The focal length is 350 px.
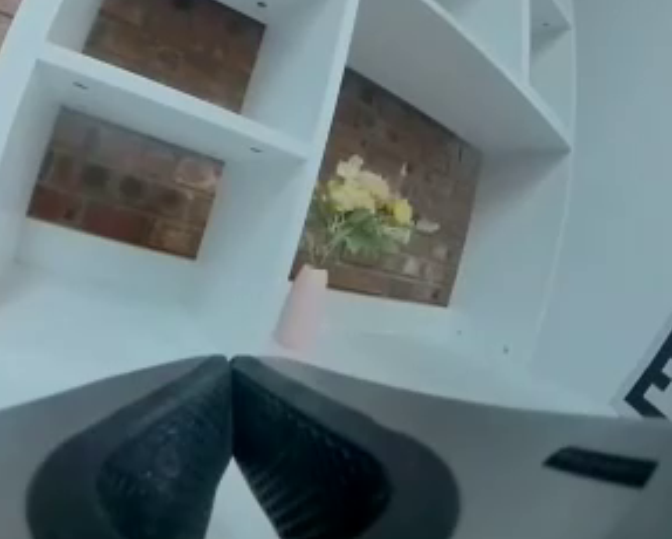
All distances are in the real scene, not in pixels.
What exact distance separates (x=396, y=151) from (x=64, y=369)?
2.649 ft

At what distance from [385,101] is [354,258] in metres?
0.376

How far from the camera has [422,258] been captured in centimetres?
100.6

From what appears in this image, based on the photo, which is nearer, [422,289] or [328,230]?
[328,230]

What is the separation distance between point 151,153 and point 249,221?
25.3cm

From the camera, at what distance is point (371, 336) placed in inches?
30.58

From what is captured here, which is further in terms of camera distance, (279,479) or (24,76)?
(24,76)

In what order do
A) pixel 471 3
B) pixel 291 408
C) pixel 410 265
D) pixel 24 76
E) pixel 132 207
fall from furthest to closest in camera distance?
pixel 410 265 → pixel 471 3 → pixel 132 207 → pixel 24 76 → pixel 291 408

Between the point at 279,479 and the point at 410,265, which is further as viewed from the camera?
the point at 410,265

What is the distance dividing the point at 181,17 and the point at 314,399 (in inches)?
24.70

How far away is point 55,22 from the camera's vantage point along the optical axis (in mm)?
163

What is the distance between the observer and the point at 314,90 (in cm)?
33.6

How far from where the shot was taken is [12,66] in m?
0.151

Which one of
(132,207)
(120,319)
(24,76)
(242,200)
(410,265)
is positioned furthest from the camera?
(410,265)

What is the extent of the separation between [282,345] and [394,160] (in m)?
0.538

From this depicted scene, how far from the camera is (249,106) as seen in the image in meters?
0.453

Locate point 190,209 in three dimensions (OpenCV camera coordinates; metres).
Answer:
(-0.246, -0.097, 0.564)

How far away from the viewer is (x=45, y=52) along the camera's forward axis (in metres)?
0.162

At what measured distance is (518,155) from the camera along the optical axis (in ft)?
2.861

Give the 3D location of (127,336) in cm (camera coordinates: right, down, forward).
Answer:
(-21.3, 8.1, 33.6)

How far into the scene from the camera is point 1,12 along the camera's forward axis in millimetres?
271

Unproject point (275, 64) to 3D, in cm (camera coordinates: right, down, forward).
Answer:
(-7.0, -27.1, 41.4)

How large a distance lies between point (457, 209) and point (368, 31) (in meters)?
0.688
